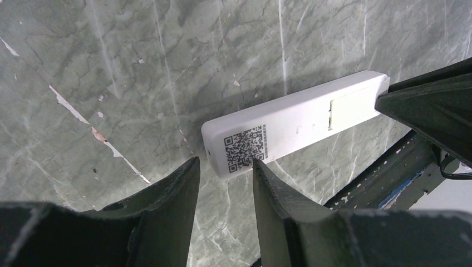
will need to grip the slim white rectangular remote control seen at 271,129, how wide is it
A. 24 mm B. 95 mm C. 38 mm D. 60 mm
C. 38 mm
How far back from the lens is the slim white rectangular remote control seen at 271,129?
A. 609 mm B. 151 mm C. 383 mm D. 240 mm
B. 151 mm
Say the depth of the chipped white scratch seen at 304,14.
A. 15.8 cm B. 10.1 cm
A. 15.8 cm
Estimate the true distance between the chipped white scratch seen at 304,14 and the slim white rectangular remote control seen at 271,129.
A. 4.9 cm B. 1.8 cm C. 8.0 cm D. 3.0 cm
C. 8.0 cm
